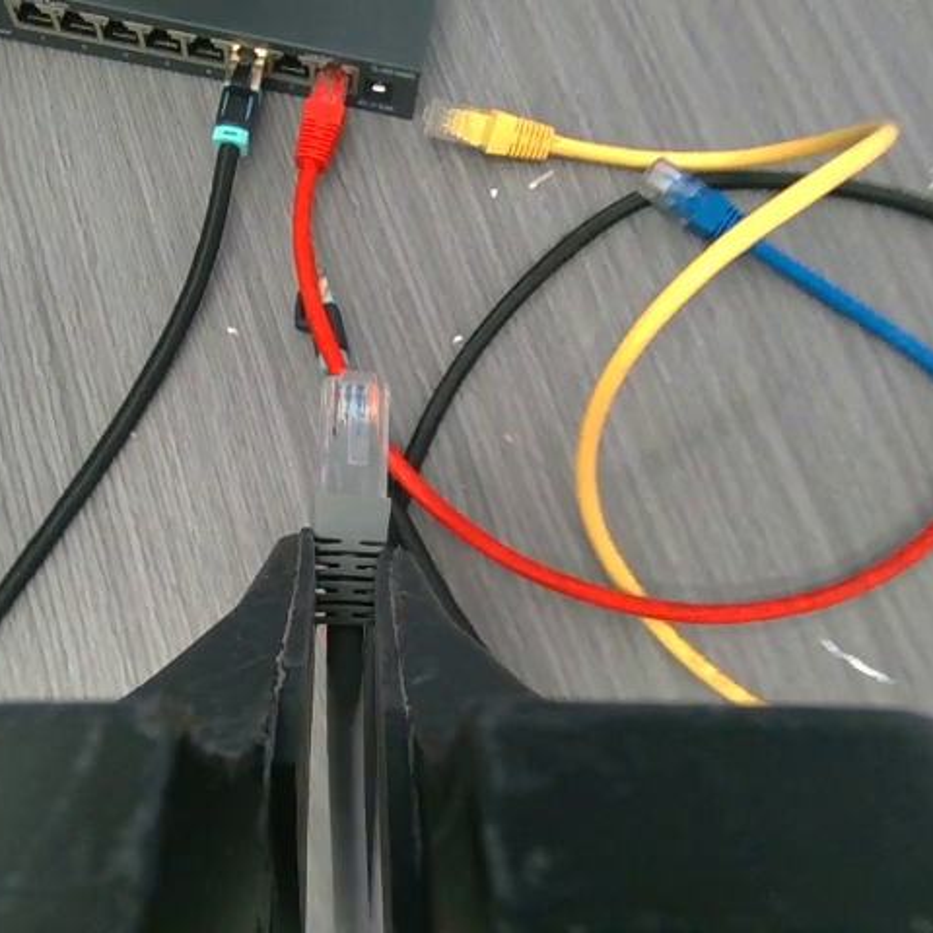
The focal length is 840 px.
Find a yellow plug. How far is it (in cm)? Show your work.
Location: (514, 137)
Edge pixels: (426, 119), (552, 144)
Span in the image = √((552 − 426)² + (144 − 119)²) = 128 px
Actual span ≈ 4.4 cm
Depth = focal length × actual span ÷ span in the image = 840 × 4.4 ÷ 128 = 28.9 cm
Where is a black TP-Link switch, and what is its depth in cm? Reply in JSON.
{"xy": [376, 59], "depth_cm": 27.0}
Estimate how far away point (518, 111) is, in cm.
29.7
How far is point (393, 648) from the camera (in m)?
0.096
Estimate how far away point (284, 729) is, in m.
0.070
